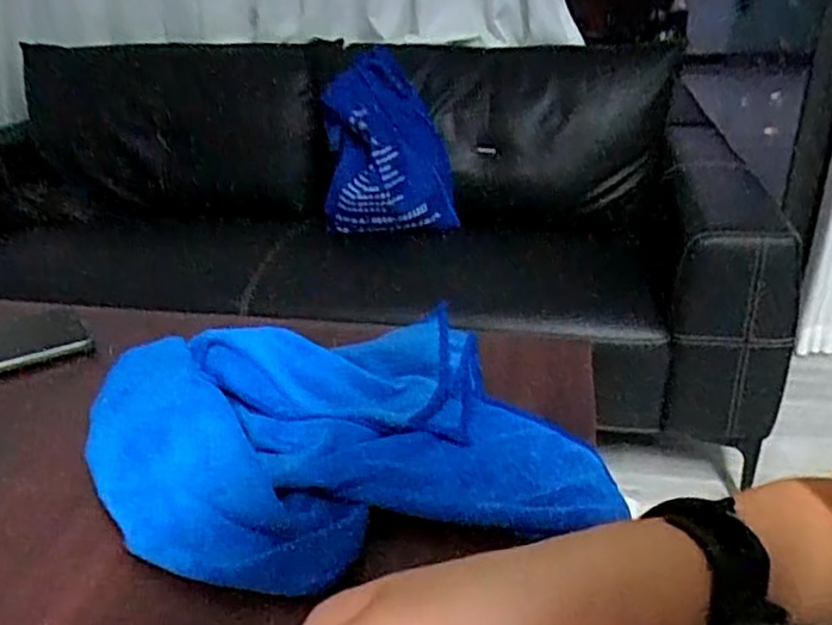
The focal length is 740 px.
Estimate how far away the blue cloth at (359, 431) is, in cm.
41.8
